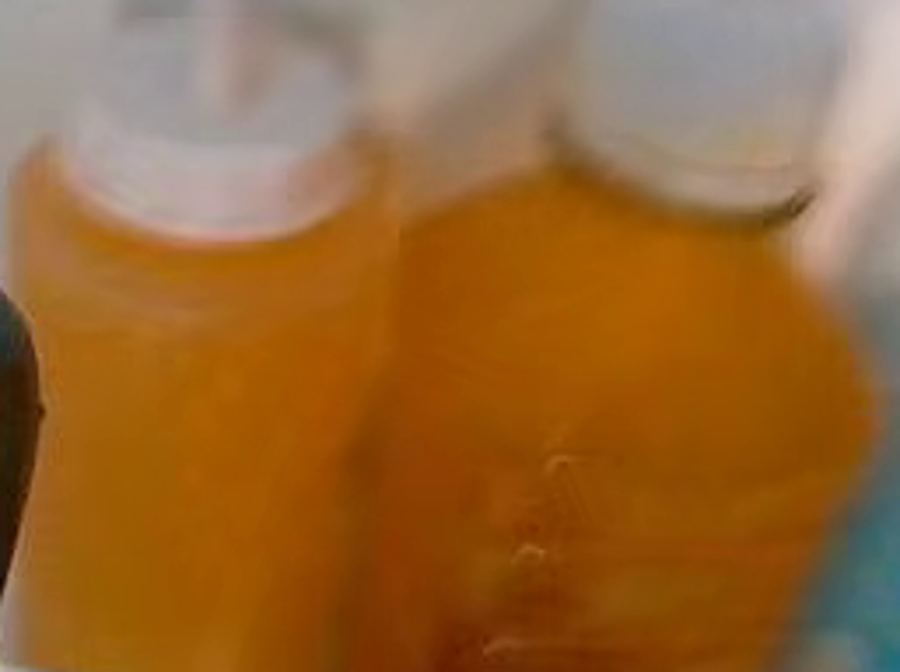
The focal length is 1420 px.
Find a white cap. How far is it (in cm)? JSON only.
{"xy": [169, 159], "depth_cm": 18.1}
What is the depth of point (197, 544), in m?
0.20
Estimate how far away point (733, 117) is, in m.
0.17
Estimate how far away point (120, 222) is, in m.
0.18
